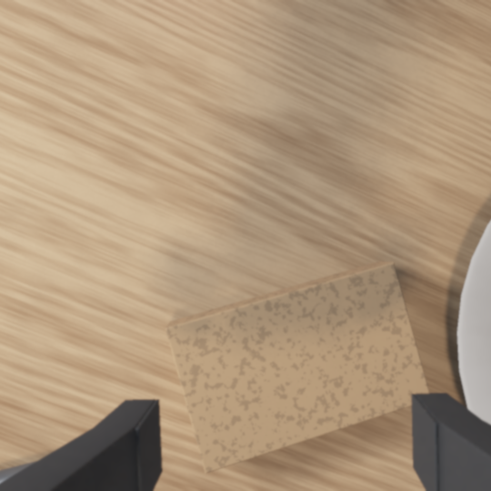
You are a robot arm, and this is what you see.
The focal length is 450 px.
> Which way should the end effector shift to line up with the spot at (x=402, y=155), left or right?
Right.
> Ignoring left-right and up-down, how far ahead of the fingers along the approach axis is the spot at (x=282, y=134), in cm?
13.6 centimetres along the approach axis.
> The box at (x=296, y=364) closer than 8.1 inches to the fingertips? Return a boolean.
True
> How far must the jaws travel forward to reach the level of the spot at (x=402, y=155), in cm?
Roughly 14.5 centimetres ahead of the tips.
